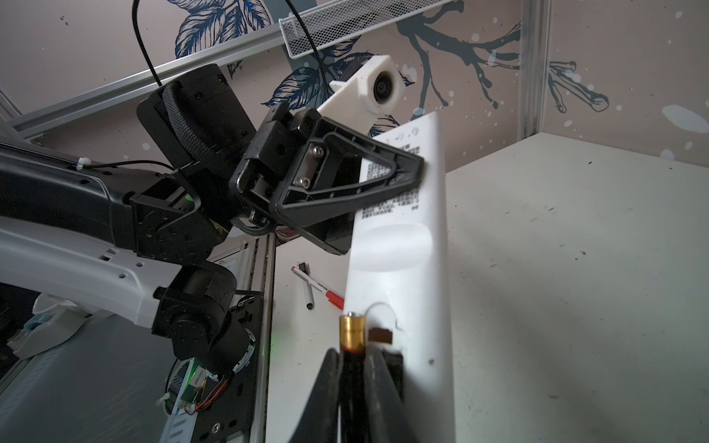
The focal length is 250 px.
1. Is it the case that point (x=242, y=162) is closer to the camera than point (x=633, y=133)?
Yep.
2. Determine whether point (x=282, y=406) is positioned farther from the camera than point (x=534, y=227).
Nope.
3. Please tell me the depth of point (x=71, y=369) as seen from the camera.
About 45.5 cm.
